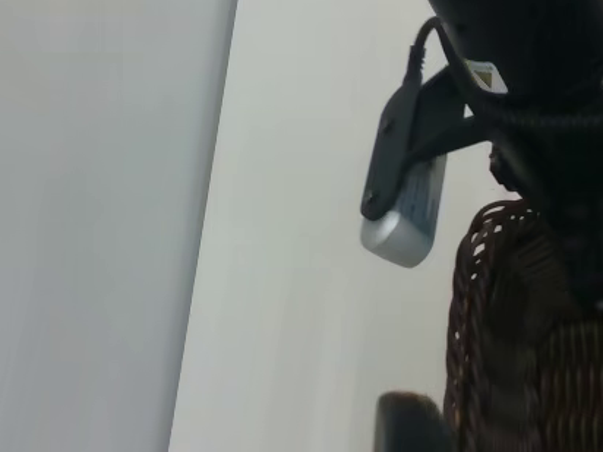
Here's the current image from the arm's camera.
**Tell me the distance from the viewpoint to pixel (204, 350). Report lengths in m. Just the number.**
0.72

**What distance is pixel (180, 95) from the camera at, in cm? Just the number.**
76

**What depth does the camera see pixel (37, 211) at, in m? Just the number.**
0.60

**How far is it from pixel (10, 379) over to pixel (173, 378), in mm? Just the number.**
177

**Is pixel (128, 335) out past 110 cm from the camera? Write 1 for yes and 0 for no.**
0

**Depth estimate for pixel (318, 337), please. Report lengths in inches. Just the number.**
27

